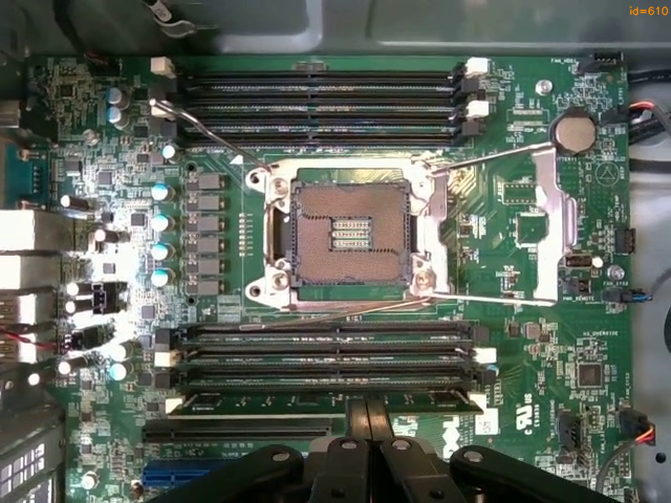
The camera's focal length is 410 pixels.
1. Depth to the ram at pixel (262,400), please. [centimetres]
Roughly 19.7 cm.
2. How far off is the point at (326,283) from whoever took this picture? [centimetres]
Roughly 20.5 cm.
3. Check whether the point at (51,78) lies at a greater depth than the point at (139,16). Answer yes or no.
Yes.
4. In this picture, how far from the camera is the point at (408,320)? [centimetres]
Roughly 20.6 cm.
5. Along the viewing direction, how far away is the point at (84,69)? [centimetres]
Roughly 20.8 cm.
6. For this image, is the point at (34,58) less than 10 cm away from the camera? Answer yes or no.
No.
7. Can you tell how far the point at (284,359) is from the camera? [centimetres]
Roughly 20.6 cm.
